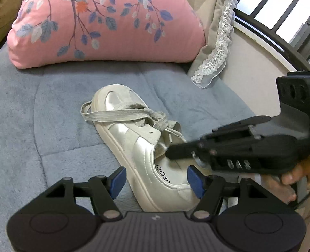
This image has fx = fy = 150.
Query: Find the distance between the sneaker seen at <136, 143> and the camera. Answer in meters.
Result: I'd say 0.181 m.
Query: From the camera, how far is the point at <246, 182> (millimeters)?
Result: The point at <246, 182> sits about 82 mm away.
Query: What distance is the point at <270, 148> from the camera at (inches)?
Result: It's roughly 4.0 in from the lens.
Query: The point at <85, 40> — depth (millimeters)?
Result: Depth: 267 mm.
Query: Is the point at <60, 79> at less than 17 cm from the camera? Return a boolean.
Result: False
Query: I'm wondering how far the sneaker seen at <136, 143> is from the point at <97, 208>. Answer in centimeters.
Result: I get 12.2 cm.
